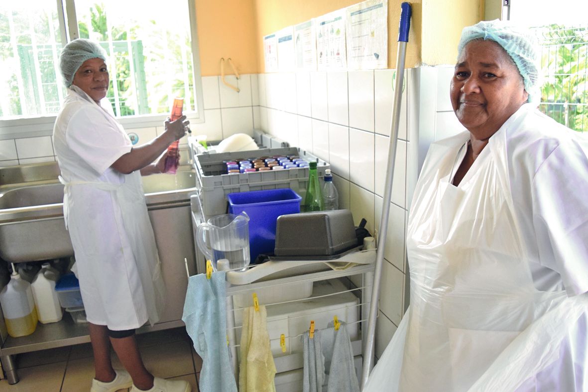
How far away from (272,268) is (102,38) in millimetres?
1816

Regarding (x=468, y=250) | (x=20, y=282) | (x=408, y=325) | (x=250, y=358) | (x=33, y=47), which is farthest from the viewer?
(x=33, y=47)

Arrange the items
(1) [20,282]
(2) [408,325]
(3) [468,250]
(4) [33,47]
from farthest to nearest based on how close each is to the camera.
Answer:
(4) [33,47]
(1) [20,282]
(2) [408,325]
(3) [468,250]

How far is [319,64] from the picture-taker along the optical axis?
183 cm

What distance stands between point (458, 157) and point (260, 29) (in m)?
1.77

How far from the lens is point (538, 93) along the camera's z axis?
39.8 inches

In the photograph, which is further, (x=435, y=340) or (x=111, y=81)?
(x=111, y=81)

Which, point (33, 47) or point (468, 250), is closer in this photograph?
point (468, 250)

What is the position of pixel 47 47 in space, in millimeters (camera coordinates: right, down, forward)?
(-1236, -746, 2465)

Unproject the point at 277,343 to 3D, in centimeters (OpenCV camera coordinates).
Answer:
(-5, 45, 151)

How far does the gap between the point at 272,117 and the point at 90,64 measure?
40.5 inches

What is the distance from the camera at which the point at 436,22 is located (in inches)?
47.7

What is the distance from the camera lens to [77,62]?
1.71 metres

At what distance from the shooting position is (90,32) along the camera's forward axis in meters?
2.51

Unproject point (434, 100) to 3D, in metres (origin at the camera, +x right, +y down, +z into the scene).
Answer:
(0.36, -0.24, 1.25)

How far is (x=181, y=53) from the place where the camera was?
2.68m

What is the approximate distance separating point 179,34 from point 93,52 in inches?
39.4

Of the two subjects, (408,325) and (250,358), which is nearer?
(408,325)

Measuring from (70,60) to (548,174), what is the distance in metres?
1.54

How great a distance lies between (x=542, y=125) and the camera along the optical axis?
36.3 inches

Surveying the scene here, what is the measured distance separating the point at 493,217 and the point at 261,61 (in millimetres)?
1988

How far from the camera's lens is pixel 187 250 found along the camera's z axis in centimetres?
212

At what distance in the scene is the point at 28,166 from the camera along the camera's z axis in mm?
2434
